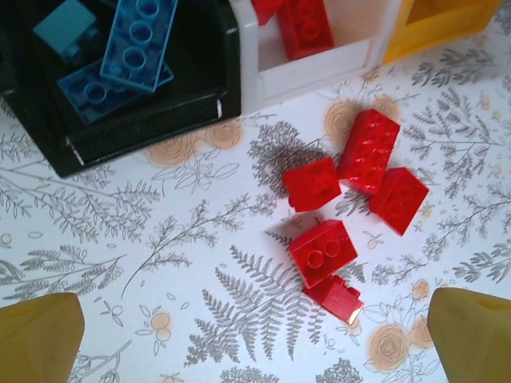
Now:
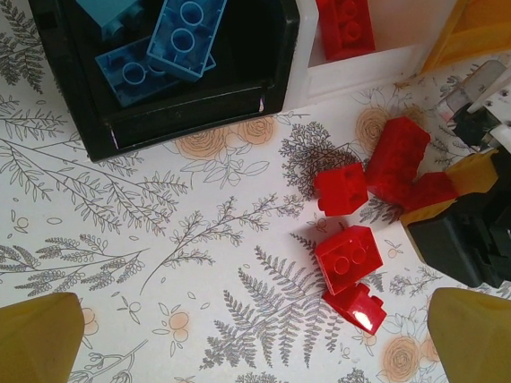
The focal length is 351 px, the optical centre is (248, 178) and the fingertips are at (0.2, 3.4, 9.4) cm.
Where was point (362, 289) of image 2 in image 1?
[336, 281]
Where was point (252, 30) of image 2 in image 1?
[203, 41]
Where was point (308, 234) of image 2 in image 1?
[283, 230]
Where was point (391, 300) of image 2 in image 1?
[374, 290]
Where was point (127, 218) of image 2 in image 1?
[104, 228]
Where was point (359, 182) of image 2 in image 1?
[328, 177]
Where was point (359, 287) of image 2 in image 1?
[334, 279]
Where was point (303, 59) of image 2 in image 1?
[252, 64]
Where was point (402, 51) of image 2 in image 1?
[359, 45]
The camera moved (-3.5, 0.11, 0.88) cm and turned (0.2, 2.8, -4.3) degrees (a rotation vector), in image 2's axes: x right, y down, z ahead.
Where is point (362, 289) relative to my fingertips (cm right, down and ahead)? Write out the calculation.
In image 1: (336, 281)
Lens distortion: small
With the camera's turn undone = (336, 281) rotated by (-0.2, -2.8, 4.3) degrees = (310, 287)
Parallax in x = 310 - 362 = -52 px
Pixels from centre = 310 - 248 = 62 px
Depth = (focal length · move right - pixels from centre · move ahead) / parallax = (351 · (-3.5) - 62 · 0.88) / (-52) = (-1228.5 - 54.56) / (-52) = -1283.06 / (-52) = 24.7 cm
Right of the camera = (x - centre x) · depth / focal length = (362 - 248) · 24.7 / 351 = 8.0 cm
Down from the camera = (y - centre y) · depth / focal length = (289 - 178) · 24.7 / 351 = 7.8 cm
Offset = (right, down, depth) - fingertips = (8.0, 7.8, 24.7) - (0.2, 3.4, 9.4) = (7.8, 4.4, 15.3) cm
Would the fingertips close on that exact spot? no
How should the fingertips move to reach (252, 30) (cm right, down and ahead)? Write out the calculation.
In image 1: (203, 41)
Lens distortion: small
With the camera's turn undone = (203, 41) rotated by (-0.2, -2.8, 4.3) degrees = (196, 38)
Parallax in x = 196 - 252 = -56 px
Pixels from centre = 196 - 248 = -52 px
Depth = (focal length · move right - pixels from centre · move ahead) / parallax = (351 · (-3.5) - (-52) · 0.88) / (-56) = (-1228.5 - (-45.76)) / (-56) = -1182.74 / (-56) = 21.1 cm
Right of the camera = (x - centre x) · depth / focal length = (252 - 248) · 21.1 / 351 = 0.2 cm
Down from the camera = (y - centre y) · depth / focal length = (30 - 178) · 21.1 / 351 = -8.9 cm
Offset = (right, down, depth) - fingertips = (0.2, -8.9, 21.1) - (0.2, 3.4, 9.4) = (0.0, -12.3, 11.7) cm
Would the fingertips close on that exact spot? no
